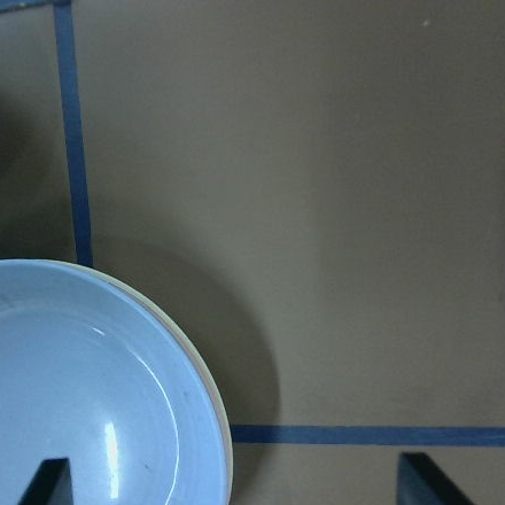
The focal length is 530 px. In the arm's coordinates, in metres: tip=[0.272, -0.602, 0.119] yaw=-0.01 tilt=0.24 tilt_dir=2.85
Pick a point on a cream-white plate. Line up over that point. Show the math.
Cream-white plate: at (186, 343)
Where the gripper would land: (268, 373)
Error right in the picture ~ -0.037 m
Error up in the picture ~ 0.020 m
Picture right, in the arm's axes = (cos(yaw), sin(yaw)) = (cos(-0.01), sin(-0.01)) = (1.000, -0.010)
Picture up, in the arm's axes = (-sin(yaw), cos(yaw)) = (0.010, 1.000)
Move = error right * picture right + error up * picture up = -0.037 * (1.000, -0.010) + 0.020 * (0.010, 1.000) = (-0.037, 0.020) m
Target = tip + move = (0.272, -0.602) + (-0.037, 0.020) = (0.235, -0.582) m
Length of the move = sqrt((-0.037)**2 + 0.020**2) = 0.042 m
Lined up before moving (within 0.02 m)? 0.042 >= 0.02, so no
